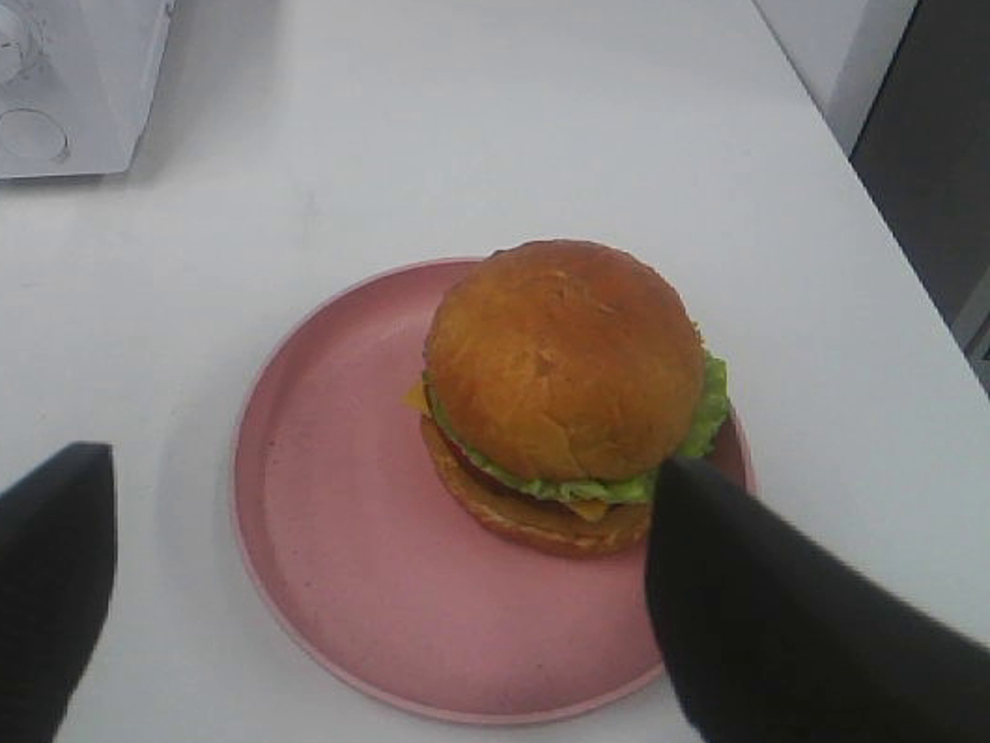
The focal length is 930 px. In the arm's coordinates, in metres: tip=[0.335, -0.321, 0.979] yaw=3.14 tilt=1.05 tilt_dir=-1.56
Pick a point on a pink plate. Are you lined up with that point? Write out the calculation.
Pink plate: pixel (339, 551)
Spot straight below the gripper: below the image
Gap right in the image ≈ -0.023 m
Gap up in the image ≈ 0.092 m
Image right, in the arm's axes = (cos(yaw), sin(yaw)) = (cos(3.14), sin(3.14)) = (-1.000, 0.002)
Image up, in the arm's axes = (-sin(yaw), cos(yaw)) = (-0.002, -1.000)
Move = gap right × image right + gap up × image up = -0.023 × (-1.000, 0.002) + 0.092 × (-0.002, -1.000) = (0.023, -0.092) m
Goal = tip + move = (0.335, -0.321) + (0.023, -0.092) = (0.358, -0.413) m
Distance to move = √(0.023² + (-0.092)²) = 0.095 m
Lined up (within 0.02 m)? 0.095 ≥ 0.02, so no
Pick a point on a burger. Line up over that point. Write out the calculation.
Burger: pixel (565, 391)
Spot straight below the gripper: below the image
Gap right in the image ≈ 0.055 m
Gap up in the image ≈ 0.109 m
Image right, in the arm's axes = (cos(yaw), sin(yaw)) = (cos(3.14), sin(3.14)) = (-1.000, 0.002)
Image up, in the arm's axes = (-sin(yaw), cos(yaw)) = (-0.002, -1.000)
Move = gap right × image right + gap up × image up = 0.055 × (-1.000, 0.002) + 0.109 × (-0.002, -1.000) = (-0.055, -0.109) m
Goal = tip + move = (0.335, -0.321) + (-0.055, -0.109) = (0.280, -0.430) m
Distance to move = √((-0.055)² + (-0.109)²) = 0.122 m
Lined up to begin with (within 0.02 m)? 0.122 ≥ 0.02, so no
